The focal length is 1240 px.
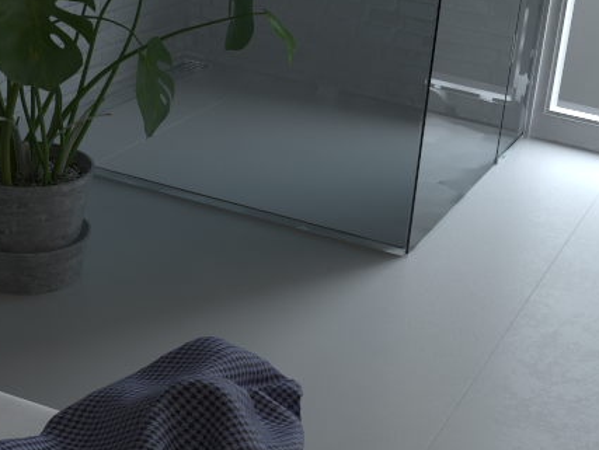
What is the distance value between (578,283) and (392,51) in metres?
0.79

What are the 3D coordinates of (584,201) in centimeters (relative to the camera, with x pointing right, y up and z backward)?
(89, 7, -380)

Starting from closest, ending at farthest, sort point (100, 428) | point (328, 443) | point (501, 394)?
point (100, 428), point (328, 443), point (501, 394)

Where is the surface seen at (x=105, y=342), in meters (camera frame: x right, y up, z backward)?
(-0.42, -0.26, -2.78)

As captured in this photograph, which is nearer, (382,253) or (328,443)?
(328,443)

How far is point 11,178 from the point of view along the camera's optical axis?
9.60 ft

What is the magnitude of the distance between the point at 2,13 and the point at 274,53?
3.57ft

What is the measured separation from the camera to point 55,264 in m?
2.94

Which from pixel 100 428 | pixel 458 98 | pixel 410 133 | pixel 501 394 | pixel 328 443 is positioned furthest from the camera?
pixel 458 98

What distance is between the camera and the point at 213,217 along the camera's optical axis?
136 inches

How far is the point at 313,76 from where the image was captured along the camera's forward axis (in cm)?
326

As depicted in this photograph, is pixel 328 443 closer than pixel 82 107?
Yes

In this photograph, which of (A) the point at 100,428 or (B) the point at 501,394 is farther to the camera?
(B) the point at 501,394

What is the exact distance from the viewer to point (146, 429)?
1330mm

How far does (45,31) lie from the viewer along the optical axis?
2.35 metres

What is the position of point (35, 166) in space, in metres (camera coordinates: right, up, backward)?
(-0.61, 0.14, -2.95)

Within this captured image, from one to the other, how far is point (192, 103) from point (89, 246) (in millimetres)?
507

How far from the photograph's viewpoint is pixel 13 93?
278cm

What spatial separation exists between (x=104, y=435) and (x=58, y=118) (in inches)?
60.9

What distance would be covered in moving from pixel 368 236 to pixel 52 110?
101 centimetres

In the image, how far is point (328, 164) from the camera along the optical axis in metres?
3.33

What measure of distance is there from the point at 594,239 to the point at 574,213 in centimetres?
18

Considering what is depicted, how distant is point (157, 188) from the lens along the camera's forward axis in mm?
3589
